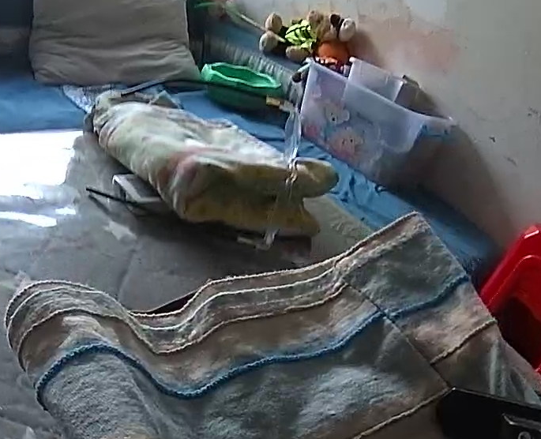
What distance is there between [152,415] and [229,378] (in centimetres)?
4.0

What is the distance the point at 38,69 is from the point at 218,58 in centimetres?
71.8

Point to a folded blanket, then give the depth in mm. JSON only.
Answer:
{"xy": [210, 167], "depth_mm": 429}

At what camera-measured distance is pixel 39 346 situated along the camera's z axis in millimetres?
174

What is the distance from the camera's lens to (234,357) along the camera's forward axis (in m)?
0.205

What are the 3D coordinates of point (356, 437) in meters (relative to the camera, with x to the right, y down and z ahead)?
(0.032, 0.075, 0.197)

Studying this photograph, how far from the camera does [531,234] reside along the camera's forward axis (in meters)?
1.345

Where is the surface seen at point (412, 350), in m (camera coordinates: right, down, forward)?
(0.059, 0.050, 0.232)

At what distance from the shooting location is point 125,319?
0.638 ft

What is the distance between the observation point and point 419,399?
0.718 feet

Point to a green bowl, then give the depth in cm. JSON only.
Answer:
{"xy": [238, 84], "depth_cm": 187.9}

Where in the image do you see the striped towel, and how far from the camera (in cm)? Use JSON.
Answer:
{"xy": [265, 379], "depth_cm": 20.2}

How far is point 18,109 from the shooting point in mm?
1465

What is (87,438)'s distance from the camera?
0.482 ft

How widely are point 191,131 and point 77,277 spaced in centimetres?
21.9

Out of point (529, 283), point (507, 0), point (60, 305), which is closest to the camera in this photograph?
point (60, 305)

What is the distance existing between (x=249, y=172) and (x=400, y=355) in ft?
0.803

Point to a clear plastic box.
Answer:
(368,118)

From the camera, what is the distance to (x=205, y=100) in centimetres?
190.2

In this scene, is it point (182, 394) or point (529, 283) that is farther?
point (529, 283)

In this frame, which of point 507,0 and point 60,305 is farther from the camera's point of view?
point 507,0
